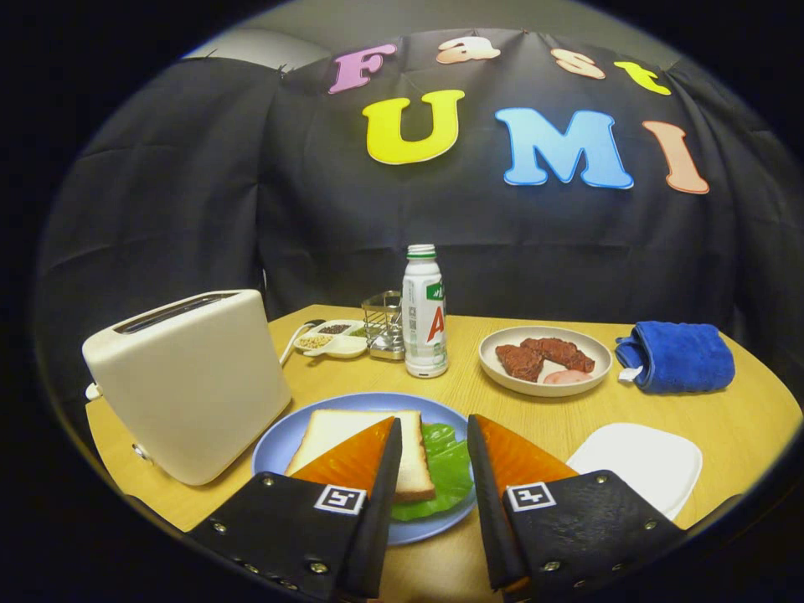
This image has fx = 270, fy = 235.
**gripper aperture needed for the bottle at pixel column 425, row 313?**
5.8 cm

**Ranking the leafy greens at pixel column 445, row 469 and the blue plate at pixel column 281, row 435 by distance from the camera, which comes out farther?**
The blue plate

**Calculate the distance from the blue plate at pixel column 281, row 435 to the leafy greens at pixel column 445, row 469.**
16.8 cm

